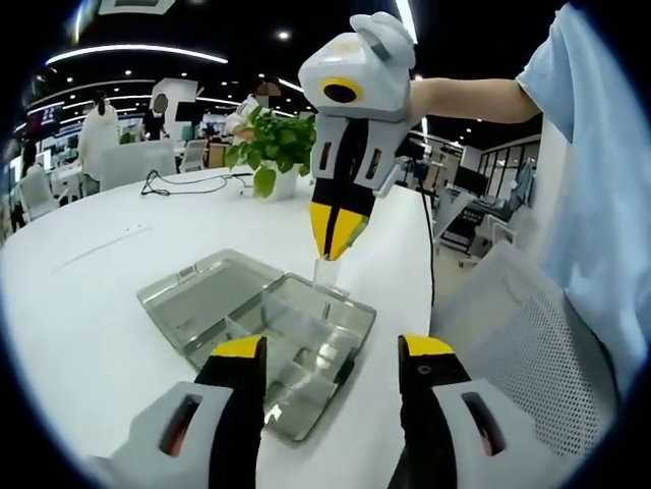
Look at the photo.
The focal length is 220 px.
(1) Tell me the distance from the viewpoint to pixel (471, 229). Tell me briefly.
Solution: About 254 centimeters from the camera.
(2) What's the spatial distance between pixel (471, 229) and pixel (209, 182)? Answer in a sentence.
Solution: That's roughly 305 centimeters.
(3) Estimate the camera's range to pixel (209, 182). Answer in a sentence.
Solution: Pixel (209, 182) sits about 76 centimeters away.
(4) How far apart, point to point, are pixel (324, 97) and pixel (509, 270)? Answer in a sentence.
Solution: It comes to 28 centimeters.
